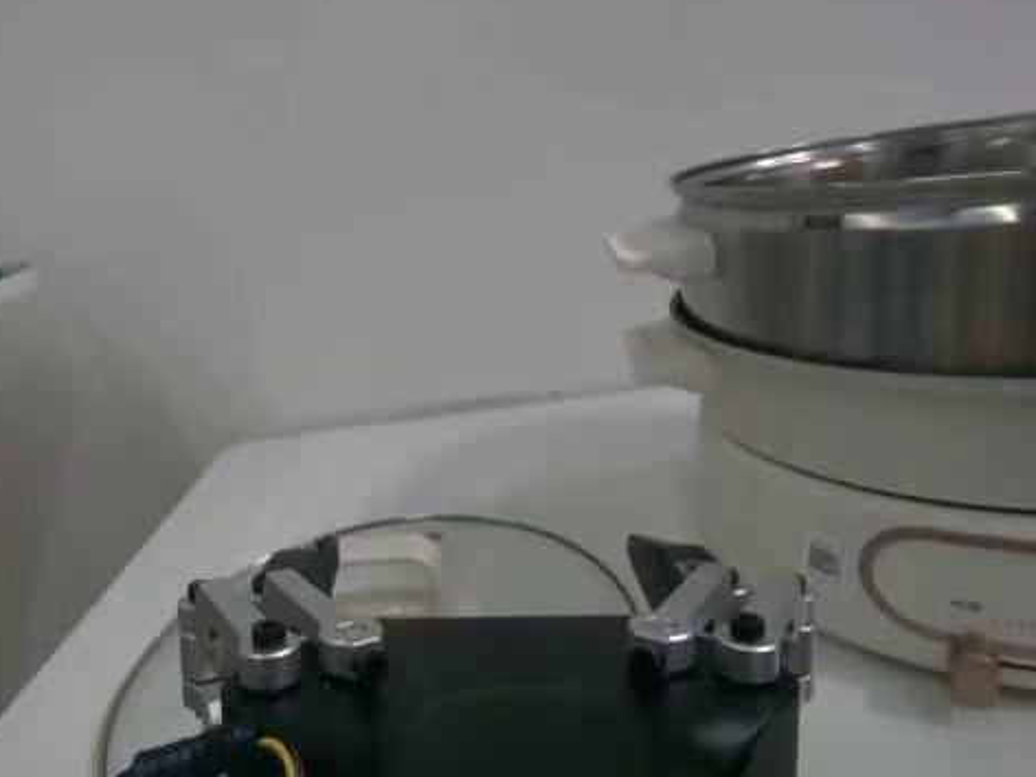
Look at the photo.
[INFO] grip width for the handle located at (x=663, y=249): 2.0 in
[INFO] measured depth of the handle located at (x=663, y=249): 13.8 in
